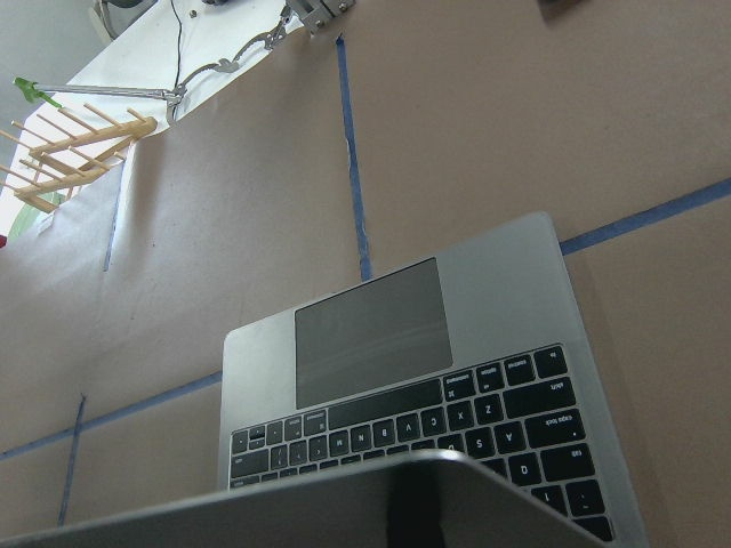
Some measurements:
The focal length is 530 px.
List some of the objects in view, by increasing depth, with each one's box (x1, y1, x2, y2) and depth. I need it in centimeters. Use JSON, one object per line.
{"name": "silver laptop", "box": [219, 213, 648, 547], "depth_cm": 34.1}
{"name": "wooden drying rack", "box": [0, 104, 156, 213], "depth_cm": 106.7}

